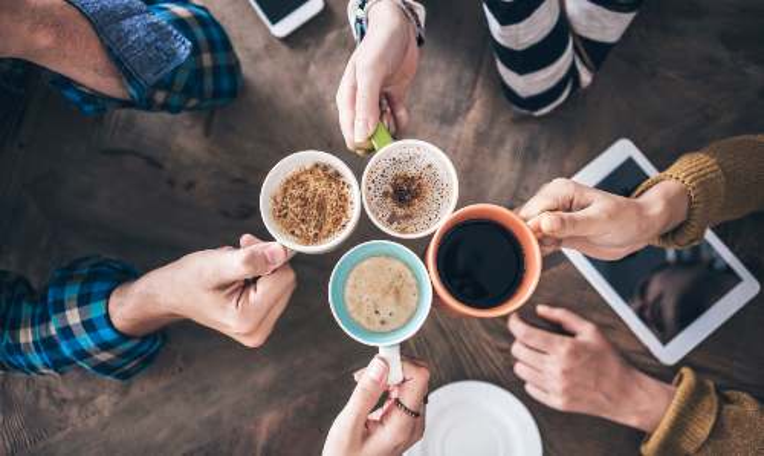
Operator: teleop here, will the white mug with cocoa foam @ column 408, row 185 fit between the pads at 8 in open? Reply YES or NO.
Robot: YES
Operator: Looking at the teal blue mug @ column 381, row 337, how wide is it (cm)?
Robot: roughly 8.7 cm
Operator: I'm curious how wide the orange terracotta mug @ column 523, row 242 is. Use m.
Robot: roughly 0.093 m
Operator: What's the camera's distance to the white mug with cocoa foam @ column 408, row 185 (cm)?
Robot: roughly 62.4 cm
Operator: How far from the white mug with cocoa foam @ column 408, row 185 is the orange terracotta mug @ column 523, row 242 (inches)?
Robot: roughly 4.3 in
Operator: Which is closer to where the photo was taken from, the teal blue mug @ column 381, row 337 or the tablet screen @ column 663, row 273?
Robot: the teal blue mug
